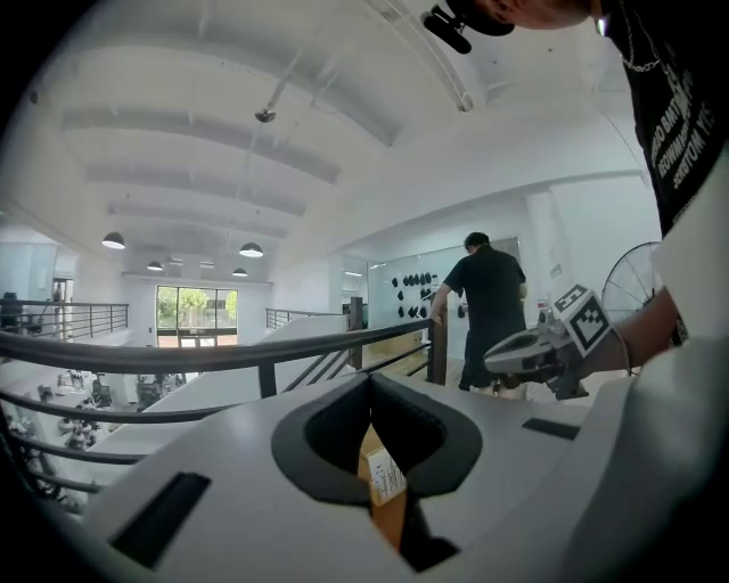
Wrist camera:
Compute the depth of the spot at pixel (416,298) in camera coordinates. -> 411.2 cm
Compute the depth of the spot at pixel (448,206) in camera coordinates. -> 166.1 cm
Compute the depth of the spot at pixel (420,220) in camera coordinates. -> 205.2 cm
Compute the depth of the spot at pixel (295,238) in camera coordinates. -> 466.9 cm
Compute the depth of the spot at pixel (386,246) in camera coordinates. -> 448.0 cm
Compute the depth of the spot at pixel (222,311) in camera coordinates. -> 529.8 cm
